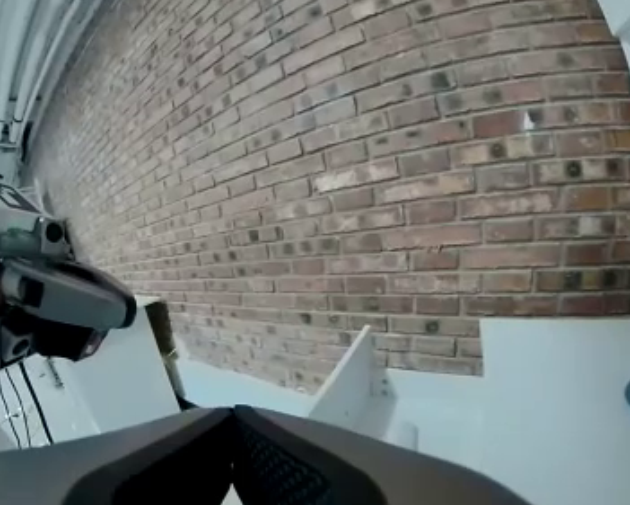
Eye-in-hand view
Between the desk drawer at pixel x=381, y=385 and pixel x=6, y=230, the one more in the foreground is pixel x=6, y=230.
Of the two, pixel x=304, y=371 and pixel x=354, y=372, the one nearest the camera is pixel x=354, y=372.
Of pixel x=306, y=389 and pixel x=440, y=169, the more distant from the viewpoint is pixel x=306, y=389.
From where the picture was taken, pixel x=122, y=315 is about one hundred forty-five millimetres away.
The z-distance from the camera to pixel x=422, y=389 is five hundred ninety-nine millimetres.
